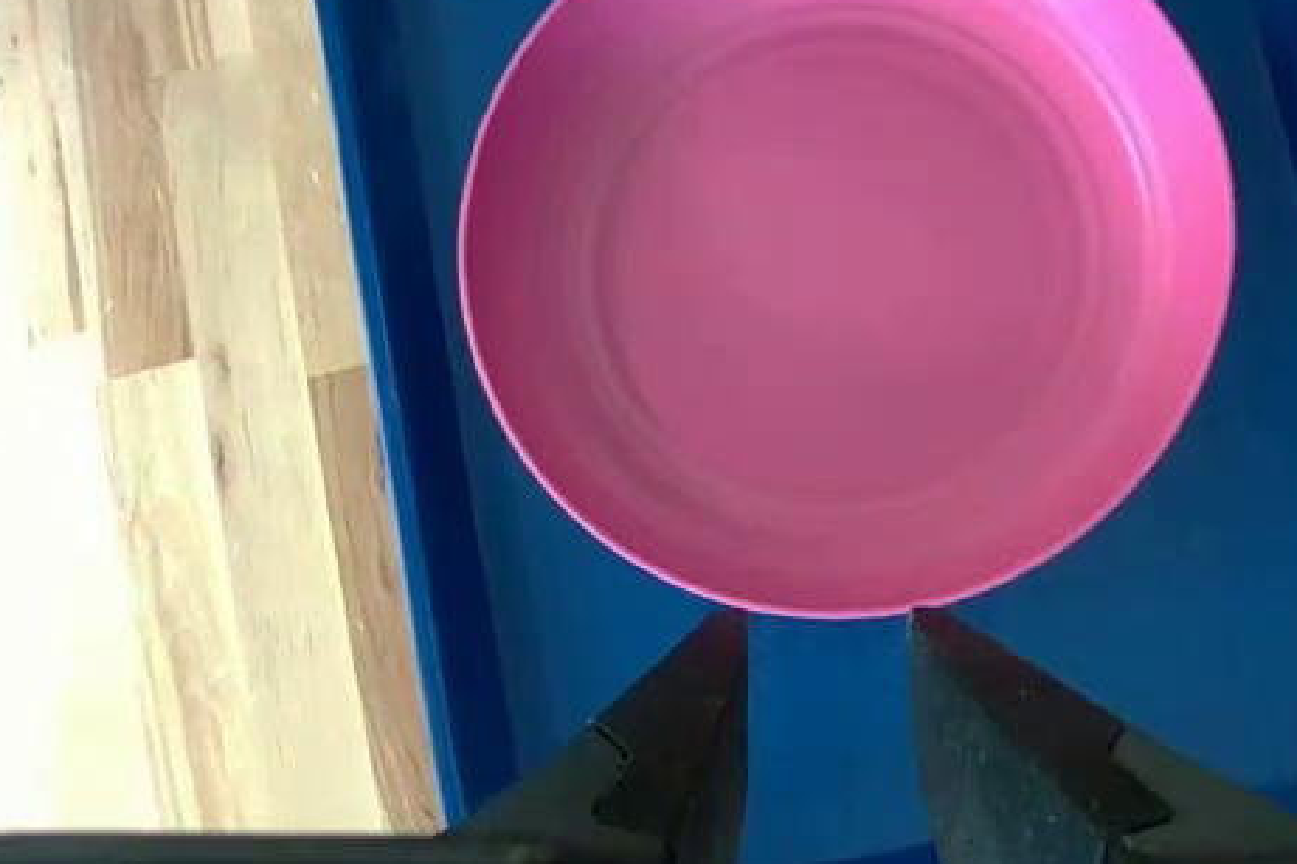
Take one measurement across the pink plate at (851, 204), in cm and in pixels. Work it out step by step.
Actual size ≈ 25.3 cm
Edge pixels: (465, 298), (1228, 298)
Size in pixels = 1228 - 465 = 763 px
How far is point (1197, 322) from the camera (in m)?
0.29
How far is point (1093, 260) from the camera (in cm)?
32.5
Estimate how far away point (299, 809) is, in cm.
34.1
